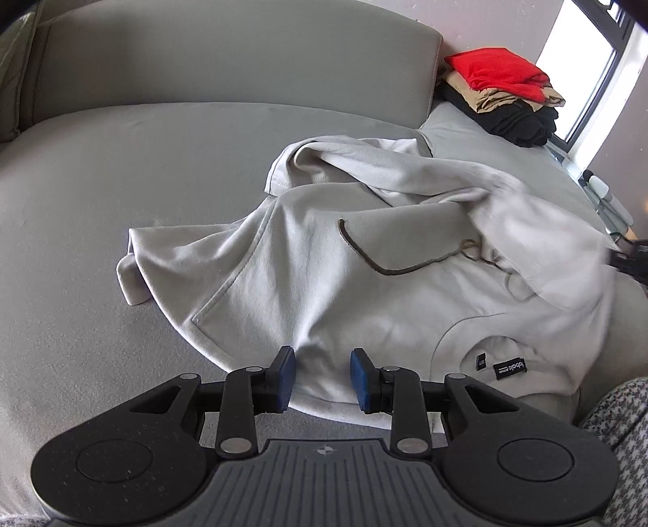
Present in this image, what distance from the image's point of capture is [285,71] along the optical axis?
424mm

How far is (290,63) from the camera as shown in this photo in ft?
1.37

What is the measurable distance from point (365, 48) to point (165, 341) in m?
0.57

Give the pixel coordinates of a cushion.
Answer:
(13, 81)

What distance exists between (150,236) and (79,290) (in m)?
0.06

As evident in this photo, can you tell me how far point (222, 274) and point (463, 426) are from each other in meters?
0.14

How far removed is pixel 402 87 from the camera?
47.5 centimetres

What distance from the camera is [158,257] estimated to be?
0.15 m

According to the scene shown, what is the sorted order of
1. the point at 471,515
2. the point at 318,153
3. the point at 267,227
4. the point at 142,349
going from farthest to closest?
the point at 318,153 > the point at 267,227 > the point at 142,349 > the point at 471,515

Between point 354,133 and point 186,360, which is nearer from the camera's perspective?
point 186,360

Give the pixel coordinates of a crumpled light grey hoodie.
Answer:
(364,260)

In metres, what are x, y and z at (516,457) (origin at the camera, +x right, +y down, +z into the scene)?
(0.043, 0.038, 0.051)

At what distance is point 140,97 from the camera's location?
0.38 m

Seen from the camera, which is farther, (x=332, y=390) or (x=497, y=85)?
(x=497, y=85)

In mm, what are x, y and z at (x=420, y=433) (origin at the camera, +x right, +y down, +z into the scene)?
(22, 35, 65)

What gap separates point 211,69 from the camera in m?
0.39

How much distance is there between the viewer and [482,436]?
2.34 inches

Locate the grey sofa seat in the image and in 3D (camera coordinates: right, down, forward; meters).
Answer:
(121, 169), at (-0.215, -0.123, 0.245)

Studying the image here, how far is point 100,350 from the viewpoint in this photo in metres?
0.13

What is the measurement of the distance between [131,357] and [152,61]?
52.9 centimetres
